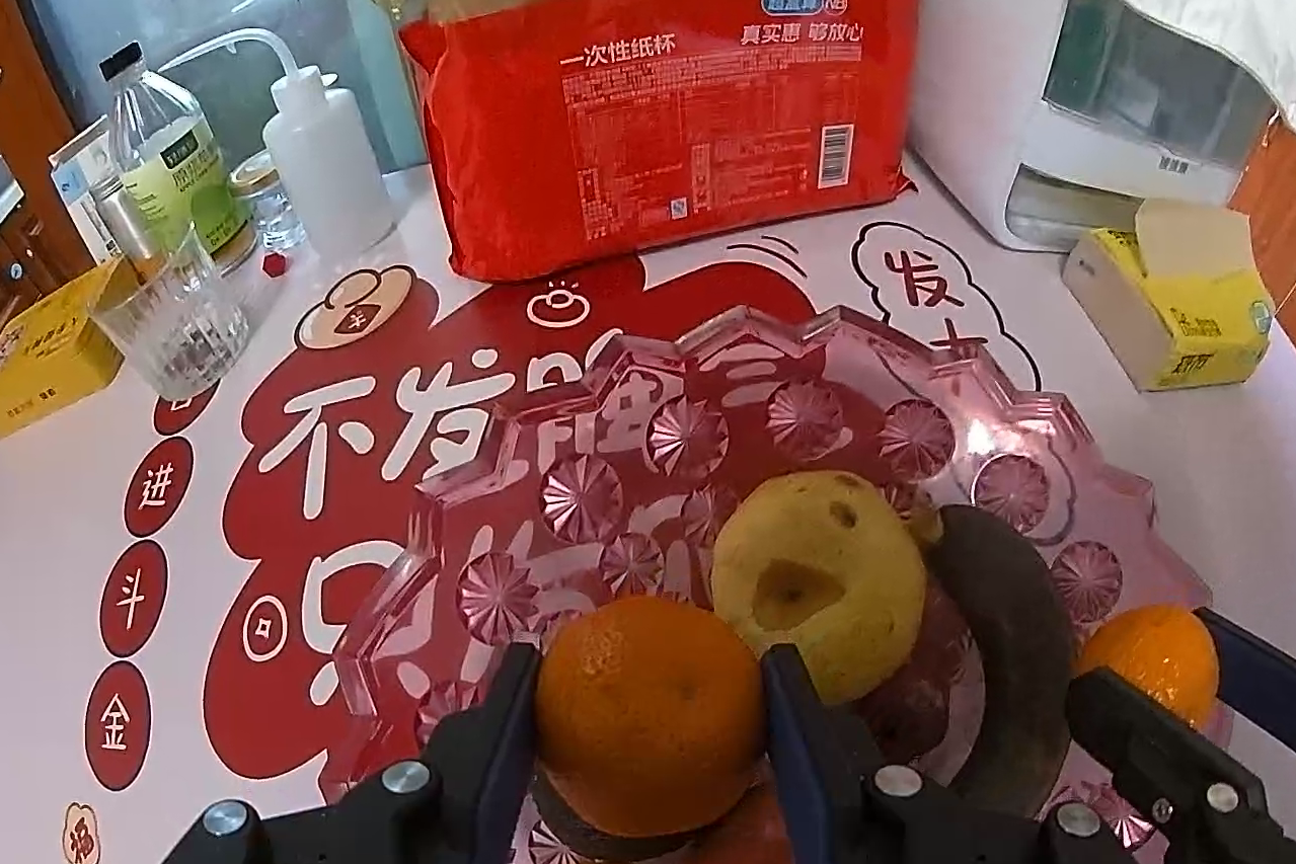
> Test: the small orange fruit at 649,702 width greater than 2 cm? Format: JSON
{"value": true}
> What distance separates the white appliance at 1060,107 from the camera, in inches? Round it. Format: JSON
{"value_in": 9}
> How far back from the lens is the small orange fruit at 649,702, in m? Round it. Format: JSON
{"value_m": 0.10}
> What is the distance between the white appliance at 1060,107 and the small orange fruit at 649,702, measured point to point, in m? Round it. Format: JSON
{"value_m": 0.35}
